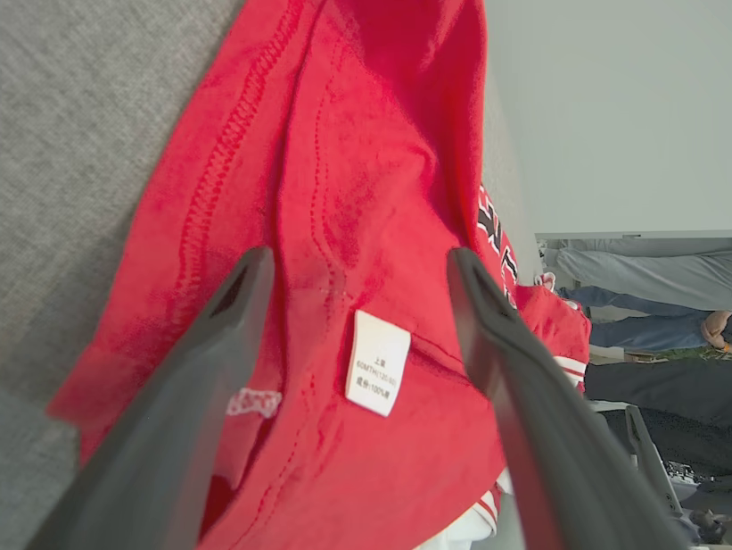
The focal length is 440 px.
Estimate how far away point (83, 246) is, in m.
0.081
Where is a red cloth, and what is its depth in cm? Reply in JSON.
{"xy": [322, 163], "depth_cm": 13.1}
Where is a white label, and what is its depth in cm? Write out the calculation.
Position in the image: (382, 339)
Opposite edges: (364, 406), (384, 320)
Apparent span = √((384 - 364)² + (406 - 320)²) = 88 px
Physical span ≈ 2.9 cm
Depth = focal length · physical span / apparent span = 440 · 2.9 / 88 = 14.5 cm
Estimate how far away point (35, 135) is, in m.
0.072
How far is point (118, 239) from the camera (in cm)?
8.6
